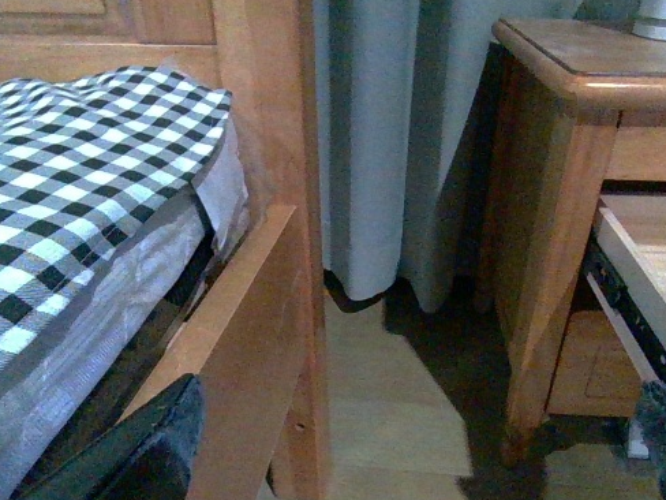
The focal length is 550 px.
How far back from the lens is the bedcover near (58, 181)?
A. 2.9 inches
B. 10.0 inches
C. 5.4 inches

B.

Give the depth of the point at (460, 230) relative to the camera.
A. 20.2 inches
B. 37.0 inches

B.

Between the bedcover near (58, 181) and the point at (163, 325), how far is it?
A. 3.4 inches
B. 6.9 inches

A.

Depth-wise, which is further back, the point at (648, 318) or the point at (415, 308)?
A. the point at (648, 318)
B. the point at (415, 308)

B.

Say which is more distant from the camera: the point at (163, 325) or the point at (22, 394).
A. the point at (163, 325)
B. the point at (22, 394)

A.

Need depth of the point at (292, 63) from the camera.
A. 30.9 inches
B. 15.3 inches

B.

